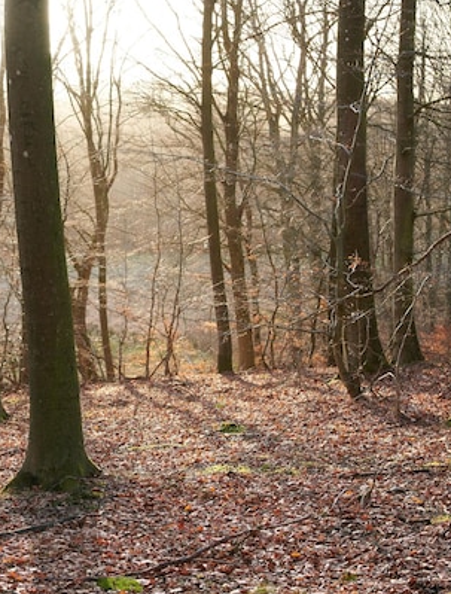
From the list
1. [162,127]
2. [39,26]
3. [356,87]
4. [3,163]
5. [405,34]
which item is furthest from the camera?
[162,127]

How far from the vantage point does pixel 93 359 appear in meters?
23.5

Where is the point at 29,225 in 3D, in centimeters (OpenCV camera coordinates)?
(-201, -73, 839)

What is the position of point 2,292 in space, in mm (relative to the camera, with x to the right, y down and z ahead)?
(-7164, -150, 26393)

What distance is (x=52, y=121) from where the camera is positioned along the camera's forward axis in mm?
8436

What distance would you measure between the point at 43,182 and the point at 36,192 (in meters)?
0.13

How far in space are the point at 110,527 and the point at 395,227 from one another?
32.5 feet

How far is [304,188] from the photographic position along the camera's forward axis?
20640 millimetres

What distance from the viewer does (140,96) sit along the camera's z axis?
2137 centimetres

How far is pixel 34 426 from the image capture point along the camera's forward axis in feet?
28.3

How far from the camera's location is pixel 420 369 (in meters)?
15.1

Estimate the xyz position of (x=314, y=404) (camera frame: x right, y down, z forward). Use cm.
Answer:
(142, 170, 1291)

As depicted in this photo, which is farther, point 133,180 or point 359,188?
point 133,180

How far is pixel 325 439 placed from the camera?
1035 cm

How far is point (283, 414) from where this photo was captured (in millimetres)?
12372

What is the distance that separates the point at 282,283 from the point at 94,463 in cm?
1314

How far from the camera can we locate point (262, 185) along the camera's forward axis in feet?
72.5

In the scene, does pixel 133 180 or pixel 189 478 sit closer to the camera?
pixel 189 478

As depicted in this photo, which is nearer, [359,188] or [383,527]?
[383,527]

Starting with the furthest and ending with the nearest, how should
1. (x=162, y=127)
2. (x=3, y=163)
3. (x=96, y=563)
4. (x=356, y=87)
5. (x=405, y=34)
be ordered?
(x=162, y=127) > (x=3, y=163) > (x=405, y=34) > (x=356, y=87) > (x=96, y=563)

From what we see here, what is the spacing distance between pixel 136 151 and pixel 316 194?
466 cm

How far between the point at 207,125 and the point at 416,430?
10.7m

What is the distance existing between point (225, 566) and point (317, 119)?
17129 mm
